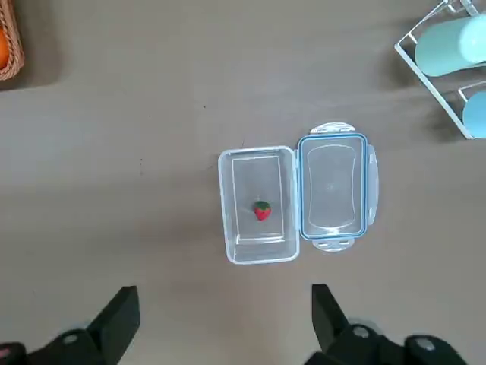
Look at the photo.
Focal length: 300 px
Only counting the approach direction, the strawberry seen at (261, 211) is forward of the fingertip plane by 38.9 cm.
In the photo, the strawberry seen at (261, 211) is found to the right of the gripper.
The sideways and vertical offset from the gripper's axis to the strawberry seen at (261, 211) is 4.0 cm right and 4.1 cm down.
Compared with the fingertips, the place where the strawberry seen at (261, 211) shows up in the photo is higher.
